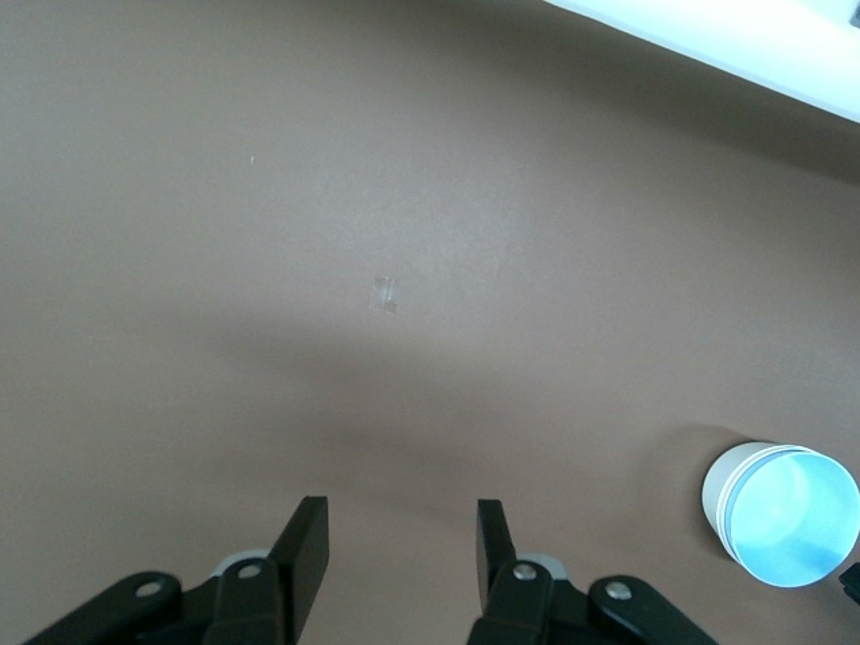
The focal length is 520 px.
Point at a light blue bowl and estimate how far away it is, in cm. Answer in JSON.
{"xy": [793, 509], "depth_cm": 48.8}
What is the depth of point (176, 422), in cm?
45.6
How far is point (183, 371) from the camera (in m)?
0.453
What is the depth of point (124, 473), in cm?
45.7
